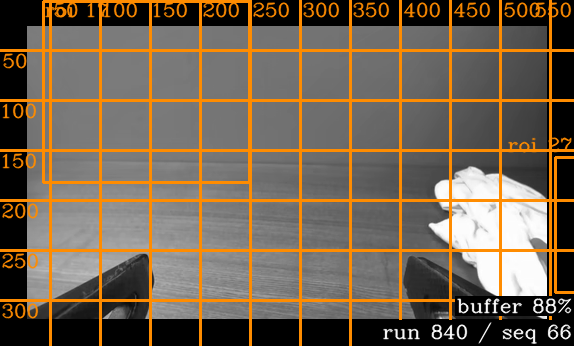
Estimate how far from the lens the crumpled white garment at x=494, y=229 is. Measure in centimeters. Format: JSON {"result_cm": 25.8}
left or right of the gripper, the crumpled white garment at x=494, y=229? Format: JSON {"result": "right"}
